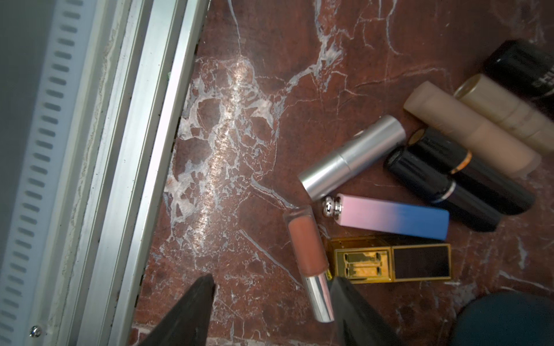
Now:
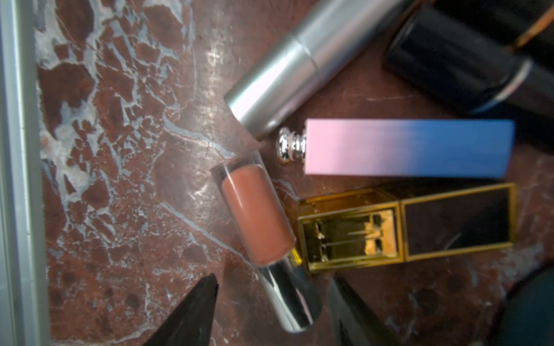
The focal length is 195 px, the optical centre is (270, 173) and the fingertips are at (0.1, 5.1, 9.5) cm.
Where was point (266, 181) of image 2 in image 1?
[314, 225]
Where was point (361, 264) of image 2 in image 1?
[368, 280]
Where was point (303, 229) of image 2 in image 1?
[337, 257]
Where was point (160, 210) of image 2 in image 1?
[238, 235]
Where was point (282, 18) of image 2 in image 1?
[329, 134]
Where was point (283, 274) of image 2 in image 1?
[321, 284]
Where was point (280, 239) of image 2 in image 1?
[321, 261]
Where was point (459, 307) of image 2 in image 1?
[428, 321]
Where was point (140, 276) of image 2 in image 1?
[214, 279]
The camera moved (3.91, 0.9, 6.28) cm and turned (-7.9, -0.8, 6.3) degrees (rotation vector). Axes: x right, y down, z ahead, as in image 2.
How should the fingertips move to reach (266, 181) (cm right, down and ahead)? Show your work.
Same point in image 1: (314, 225)
Lens distortion: small
With the camera's turn undone = (314, 225) rotated by (7.9, 0.8, -6.3) degrees = (320, 192)
Parallax in x = 320 - 266 = 54 px
Pixels from centre = 320 - 270 = 50 px
Depth = (focal length * move right - pixels from centre * move ahead) / parallax = (195 * 3.91 - 50 * 6.28) / 54 = (762.45 - 314) / 54 = 448.45 / 54 = 8.3 cm
Right of the camera = (x - centre x) * depth / focal length = (266 - 270) * 8.3 / 195 = -0.2 cm
Down from the camera = (y - centre y) * depth / focal length = (181 - 173) * 8.3 / 195 = 0.3 cm
From the fingertips = (right, down, depth) - fingertips = (-0.2, 0.3, 8.3) - (0.1, 5.1, 9.5) = (-0.3, -4.8, -1.2) cm
Is that point where the fingertips would close? no
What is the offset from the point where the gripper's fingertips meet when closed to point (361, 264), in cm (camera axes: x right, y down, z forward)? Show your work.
Same point in image 1: (368, 280)
Lens distortion: small, but non-square pixels can throw off triangulation
Depth ~ 7.6 cm
Right of the camera ~ 3.6 cm
Down from the camera ~ 3.3 cm
From the fingertips = (right, down, depth) - fingertips = (3.6, 3.3, 7.6) - (0.1, 5.1, 9.5) = (3.5, -1.8, -1.9) cm
Is that point where the fingertips would close? no
